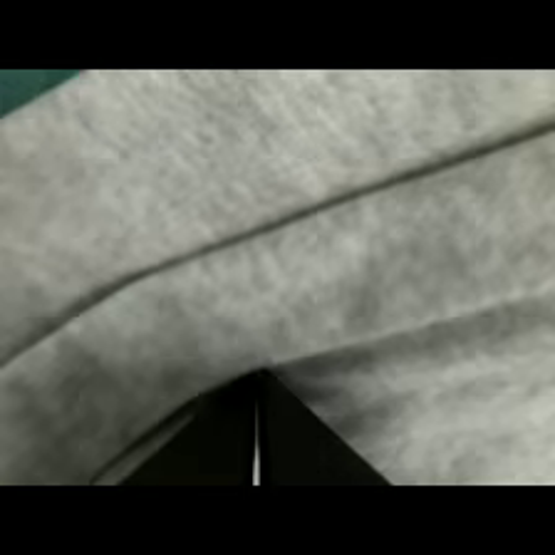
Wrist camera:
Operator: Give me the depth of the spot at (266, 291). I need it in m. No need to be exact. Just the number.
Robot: 0.11
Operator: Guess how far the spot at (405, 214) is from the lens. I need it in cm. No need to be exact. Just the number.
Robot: 10
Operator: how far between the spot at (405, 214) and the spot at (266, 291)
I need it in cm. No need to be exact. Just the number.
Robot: 3
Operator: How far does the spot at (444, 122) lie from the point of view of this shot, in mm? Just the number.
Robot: 98
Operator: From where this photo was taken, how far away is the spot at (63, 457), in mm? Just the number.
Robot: 121
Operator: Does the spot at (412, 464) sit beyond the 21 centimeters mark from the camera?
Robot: No
